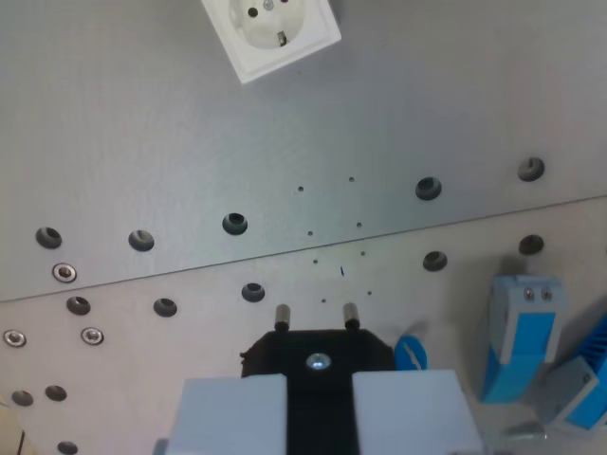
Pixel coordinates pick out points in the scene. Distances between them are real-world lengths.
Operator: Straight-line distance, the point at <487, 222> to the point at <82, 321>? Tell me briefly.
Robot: About 319 mm.
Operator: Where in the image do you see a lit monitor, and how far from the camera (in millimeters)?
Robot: I don't see any lit monitor in this image.
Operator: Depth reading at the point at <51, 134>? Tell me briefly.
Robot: 385 mm or so.
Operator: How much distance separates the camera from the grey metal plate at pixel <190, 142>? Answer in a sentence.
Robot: I'd estimate 389 mm.
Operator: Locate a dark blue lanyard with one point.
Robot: No dark blue lanyard in view, so I can't say.
